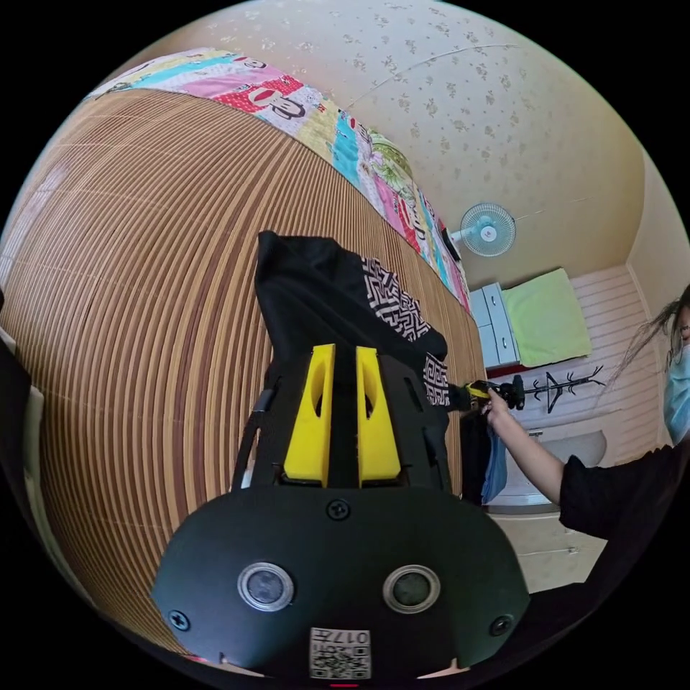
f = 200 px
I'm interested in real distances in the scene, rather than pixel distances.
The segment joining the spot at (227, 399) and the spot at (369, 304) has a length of 10.0 inches.
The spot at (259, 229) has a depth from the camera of 8.0 inches.
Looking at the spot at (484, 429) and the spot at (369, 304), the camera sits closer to the spot at (369, 304).
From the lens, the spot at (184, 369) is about 5.1 inches away.
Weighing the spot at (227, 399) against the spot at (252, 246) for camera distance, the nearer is the spot at (227, 399).
